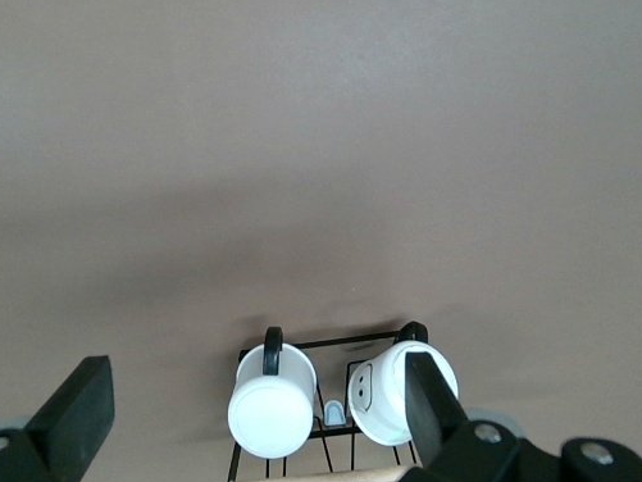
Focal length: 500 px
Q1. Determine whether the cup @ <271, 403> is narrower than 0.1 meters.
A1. Yes.

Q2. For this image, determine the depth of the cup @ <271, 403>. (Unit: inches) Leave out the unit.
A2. 19.9

